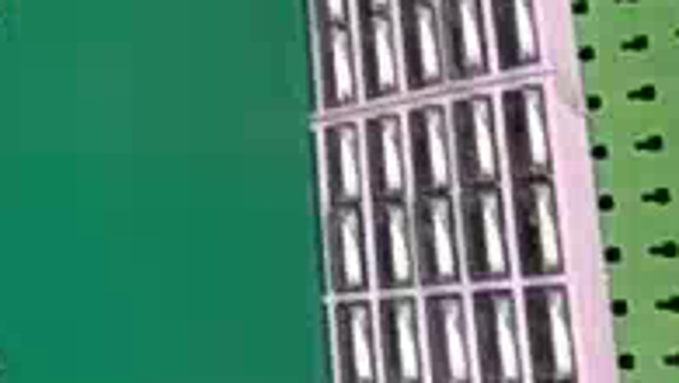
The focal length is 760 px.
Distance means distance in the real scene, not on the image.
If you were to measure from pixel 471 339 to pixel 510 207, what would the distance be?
0.112 m

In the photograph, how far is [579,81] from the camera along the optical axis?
0.741 metres

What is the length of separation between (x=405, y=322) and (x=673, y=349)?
250 millimetres

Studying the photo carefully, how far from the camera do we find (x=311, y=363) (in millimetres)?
655

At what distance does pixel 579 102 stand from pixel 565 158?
0.110 metres

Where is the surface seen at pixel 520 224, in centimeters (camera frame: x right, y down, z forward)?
(14.5, 2.7, 60.9)

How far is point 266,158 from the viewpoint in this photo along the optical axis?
0.639m

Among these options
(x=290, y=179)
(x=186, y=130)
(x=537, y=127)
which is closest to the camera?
(x=186, y=130)

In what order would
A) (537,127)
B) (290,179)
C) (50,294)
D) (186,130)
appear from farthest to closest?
(290,179), (537,127), (186,130), (50,294)

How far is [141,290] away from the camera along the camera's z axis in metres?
0.482

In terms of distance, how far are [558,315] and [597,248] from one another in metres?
0.128

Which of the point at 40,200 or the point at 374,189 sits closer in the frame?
the point at 40,200

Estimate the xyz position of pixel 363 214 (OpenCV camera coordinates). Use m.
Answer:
(0.021, 0.020, 0.673)

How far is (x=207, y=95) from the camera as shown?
1.877ft

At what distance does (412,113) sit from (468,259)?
138 millimetres

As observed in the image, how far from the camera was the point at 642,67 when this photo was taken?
726 millimetres

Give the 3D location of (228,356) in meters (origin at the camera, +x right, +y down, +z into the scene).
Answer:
(-0.083, 0.122, 0.554)

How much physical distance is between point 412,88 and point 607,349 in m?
0.291

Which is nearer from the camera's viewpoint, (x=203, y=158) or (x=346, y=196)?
(x=203, y=158)

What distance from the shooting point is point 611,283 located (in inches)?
28.16

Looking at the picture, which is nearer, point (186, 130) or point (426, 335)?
point (186, 130)

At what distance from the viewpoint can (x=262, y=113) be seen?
641mm

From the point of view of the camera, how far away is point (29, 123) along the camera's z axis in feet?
1.368
